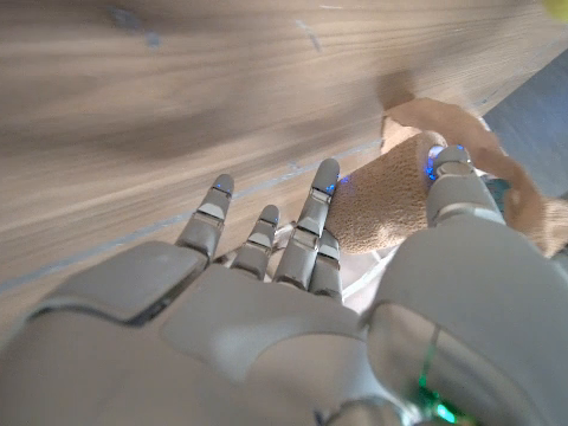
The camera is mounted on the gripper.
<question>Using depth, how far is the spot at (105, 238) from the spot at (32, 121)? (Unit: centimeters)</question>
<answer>15.0</answer>
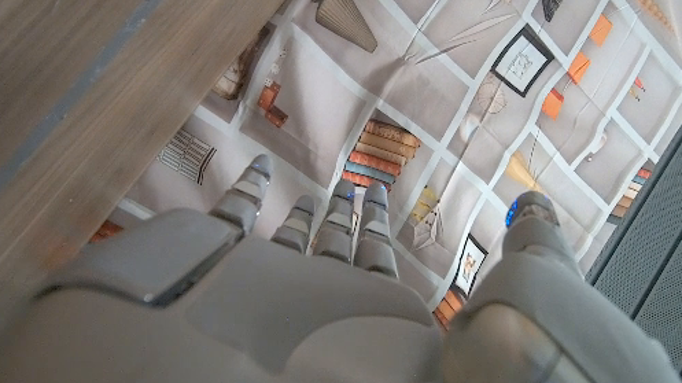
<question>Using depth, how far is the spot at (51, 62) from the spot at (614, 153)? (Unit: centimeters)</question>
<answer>94.5</answer>
